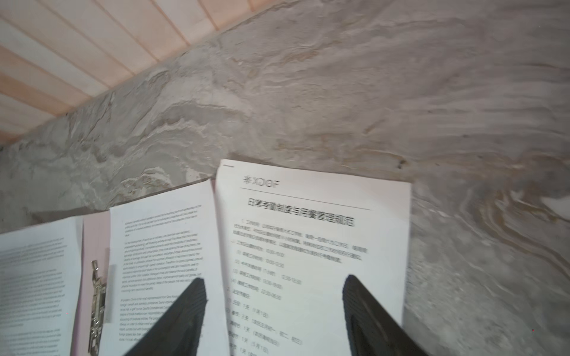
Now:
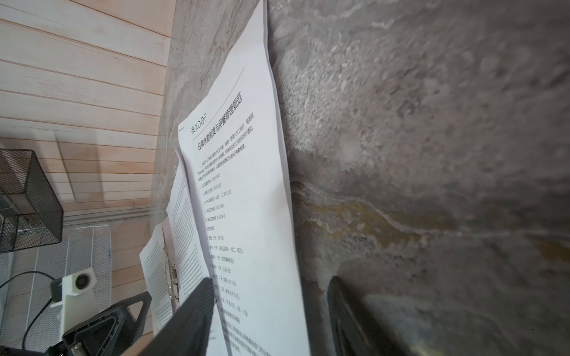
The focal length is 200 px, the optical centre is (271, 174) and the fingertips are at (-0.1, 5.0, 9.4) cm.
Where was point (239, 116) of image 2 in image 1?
[342, 234]
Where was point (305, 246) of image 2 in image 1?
out of view
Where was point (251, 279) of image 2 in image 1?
out of view
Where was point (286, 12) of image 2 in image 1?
[425, 214]
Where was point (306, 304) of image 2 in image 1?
out of view
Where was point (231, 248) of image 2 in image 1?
[280, 332]
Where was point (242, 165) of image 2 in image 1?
[328, 272]
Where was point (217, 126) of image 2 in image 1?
[296, 210]
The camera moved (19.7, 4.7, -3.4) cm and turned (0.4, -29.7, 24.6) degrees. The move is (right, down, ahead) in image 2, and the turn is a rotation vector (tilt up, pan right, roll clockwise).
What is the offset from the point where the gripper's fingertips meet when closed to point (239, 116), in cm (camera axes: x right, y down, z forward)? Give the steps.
Match in image 1: (342, 234)
Lens distortion: small
With the camera's turn undone = (342, 234) rotated by (-0.4, 29.7, -24.6) degrees = (534, 183)
Shift in x = 534 - 239 = 295 px
Pixels from centre = 534 - 271 = 263 px
Depth = (focal length * move right - pixels from centre * move ahead) / shift = (200 * 19.7 - 263 * (-3.4)) / 295 = (3940 - (-894.2)) / 295 = 4834.2 / 295 = 16.4 cm
Right of the camera ≈ -2.6 cm
Down from the camera ≈ -4.5 cm
From the fingertips = (right, down, depth) - fingertips = (-2.6, -4.5, 16.4) - (-0.1, 5.0, 9.4) = (-2.5, -9.5, 7.0) cm
Between the fingers? no
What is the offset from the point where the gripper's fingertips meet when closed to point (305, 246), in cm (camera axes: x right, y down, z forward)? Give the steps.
Match in image 1: out of view, so can't triangulate
Estimated depth ≈ 11.2 cm
Right of the camera ≈ 1.9 cm
Down from the camera ≈ 3.8 cm
From the fingertips = (right, down, depth) - fingertips = (1.9, 3.8, 11.2) - (-0.1, 5.0, 9.4) = (2.0, -1.2, 1.8) cm
Between the fingers? no
